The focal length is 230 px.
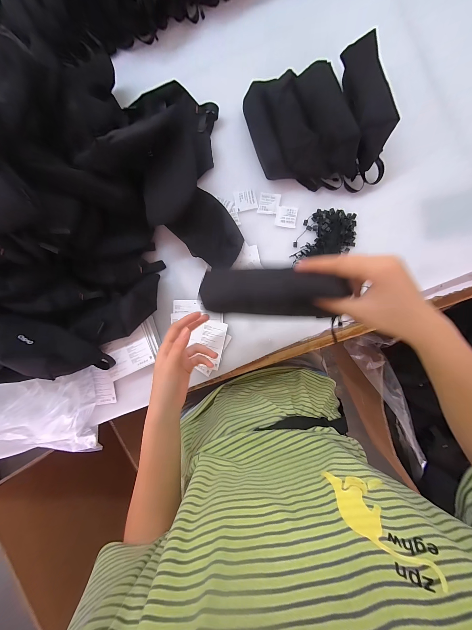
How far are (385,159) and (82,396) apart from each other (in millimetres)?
712

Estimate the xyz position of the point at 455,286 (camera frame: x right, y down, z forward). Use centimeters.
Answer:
(38.5, -4.9, 40.0)

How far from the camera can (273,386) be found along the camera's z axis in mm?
443

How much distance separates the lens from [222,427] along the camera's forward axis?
0.367m

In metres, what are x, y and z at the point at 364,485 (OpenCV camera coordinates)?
(0.127, 0.169, 0.226)

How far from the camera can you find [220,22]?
0.462m

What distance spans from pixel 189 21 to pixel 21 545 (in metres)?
1.568

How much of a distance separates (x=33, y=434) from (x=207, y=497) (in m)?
0.362

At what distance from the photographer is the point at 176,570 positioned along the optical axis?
193 mm

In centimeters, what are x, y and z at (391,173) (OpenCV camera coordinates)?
(27.5, -25.0, 40.2)

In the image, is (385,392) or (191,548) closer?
(191,548)

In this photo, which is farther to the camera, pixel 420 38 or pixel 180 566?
pixel 420 38

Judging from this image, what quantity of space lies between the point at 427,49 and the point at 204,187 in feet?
1.556

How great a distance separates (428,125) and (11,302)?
789mm

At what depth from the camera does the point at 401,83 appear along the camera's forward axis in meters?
0.423

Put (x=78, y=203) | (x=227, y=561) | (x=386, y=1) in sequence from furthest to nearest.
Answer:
(x=386, y=1), (x=78, y=203), (x=227, y=561)

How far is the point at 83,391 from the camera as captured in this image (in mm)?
435

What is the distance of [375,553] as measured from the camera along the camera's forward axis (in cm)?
17.3

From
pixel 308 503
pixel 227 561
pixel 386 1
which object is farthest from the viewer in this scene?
pixel 386 1

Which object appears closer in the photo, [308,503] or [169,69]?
[308,503]

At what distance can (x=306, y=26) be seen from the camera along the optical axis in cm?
43.8

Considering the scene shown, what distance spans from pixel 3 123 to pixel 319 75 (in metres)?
0.467

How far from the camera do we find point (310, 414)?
15.32 inches
